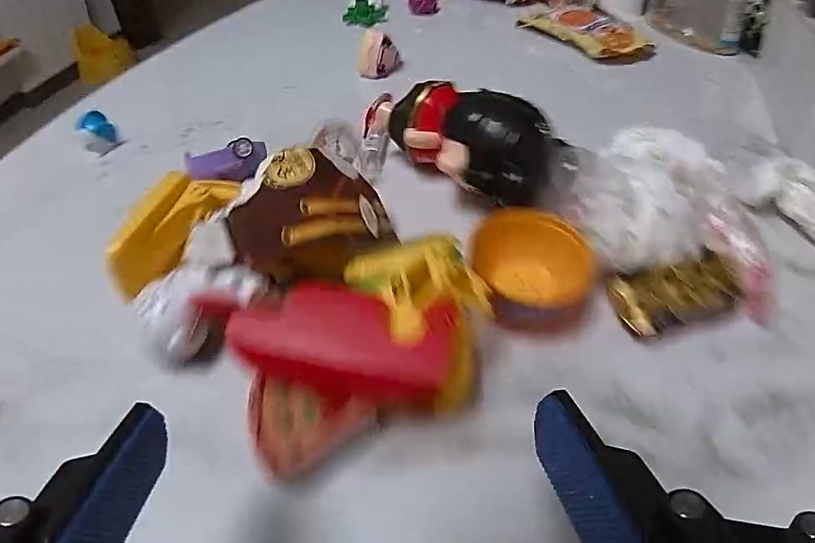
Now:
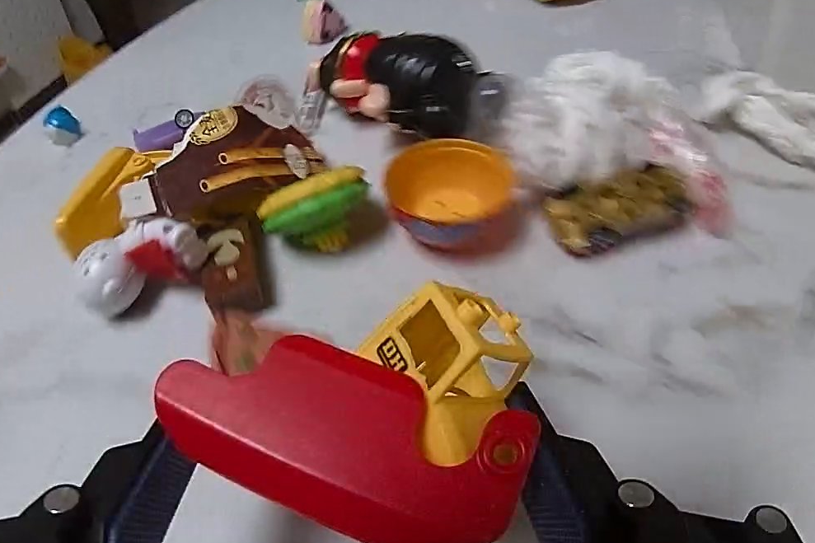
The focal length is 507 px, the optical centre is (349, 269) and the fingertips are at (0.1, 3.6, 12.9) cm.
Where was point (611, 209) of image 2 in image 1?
[671, 294]
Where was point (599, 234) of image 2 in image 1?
[660, 318]
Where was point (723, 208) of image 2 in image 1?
[767, 296]
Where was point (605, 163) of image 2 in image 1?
[671, 249]
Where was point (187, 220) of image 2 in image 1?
[264, 271]
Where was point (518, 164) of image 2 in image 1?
[595, 244]
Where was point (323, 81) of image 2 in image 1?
[392, 127]
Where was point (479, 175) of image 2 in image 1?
[555, 251]
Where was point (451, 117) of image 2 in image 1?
[529, 186]
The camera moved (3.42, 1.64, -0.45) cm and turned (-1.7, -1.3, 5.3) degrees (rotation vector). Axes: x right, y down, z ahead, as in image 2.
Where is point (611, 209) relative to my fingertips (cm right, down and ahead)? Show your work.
In image 1: (671, 294)
Lens distortion: too large to triangulate
Depth ≈ 17.8 cm
Right of the camera ≈ 10.2 cm
Down from the camera ≈ -2.3 cm
Offset = (right, down, depth) - fingertips = (10.2, -2.3, 17.8) - (0.1, 3.6, 12.9) = (10.1, -5.9, 4.9) cm
Would closing now pinch that exact spot? no
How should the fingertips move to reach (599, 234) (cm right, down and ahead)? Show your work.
In image 1: (660, 318)
Lens distortion: too large to triangulate
Depth ≈ 17.4 cm
Right of the camera ≈ 9.4 cm
Down from the camera ≈ -1.3 cm
Offset = (right, down, depth) - fingertips = (9.4, -1.3, 17.4) - (0.1, 3.6, 12.9) = (9.3, -4.9, 4.5) cm
Would closing now pinch that exact spot? no
